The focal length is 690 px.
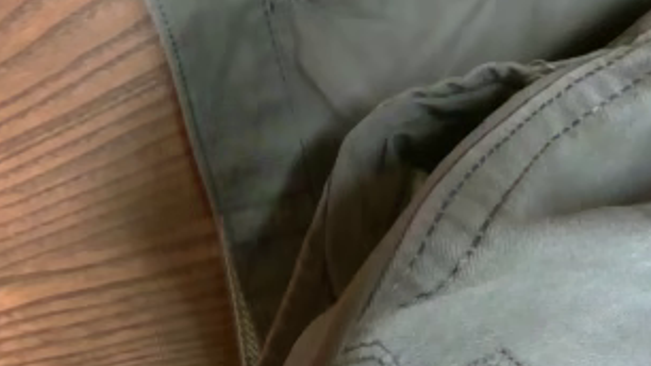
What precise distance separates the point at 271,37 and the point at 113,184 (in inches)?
3.05

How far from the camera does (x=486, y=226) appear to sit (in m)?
0.23

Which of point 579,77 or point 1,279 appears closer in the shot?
point 579,77

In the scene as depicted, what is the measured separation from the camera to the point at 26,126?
244 millimetres

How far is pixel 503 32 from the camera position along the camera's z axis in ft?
0.81

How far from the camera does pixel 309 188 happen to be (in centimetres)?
24.9

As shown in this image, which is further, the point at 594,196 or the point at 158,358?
the point at 158,358

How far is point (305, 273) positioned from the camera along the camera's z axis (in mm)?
247

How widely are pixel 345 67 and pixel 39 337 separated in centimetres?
15.3

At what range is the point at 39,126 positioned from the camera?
24.4 centimetres

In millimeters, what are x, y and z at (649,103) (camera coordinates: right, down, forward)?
(107, -26, 235)

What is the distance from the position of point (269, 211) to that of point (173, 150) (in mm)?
41

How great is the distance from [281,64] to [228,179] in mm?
45

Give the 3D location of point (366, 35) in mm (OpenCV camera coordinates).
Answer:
(14, -51, 243)

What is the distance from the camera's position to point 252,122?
24.6cm

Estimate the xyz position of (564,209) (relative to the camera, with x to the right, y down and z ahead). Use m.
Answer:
(0.080, 0.009, 0.234)

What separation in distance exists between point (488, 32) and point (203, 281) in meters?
0.14

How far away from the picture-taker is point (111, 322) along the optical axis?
0.26 metres

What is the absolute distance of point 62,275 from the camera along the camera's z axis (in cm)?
25.3

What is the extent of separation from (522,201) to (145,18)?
0.14 metres
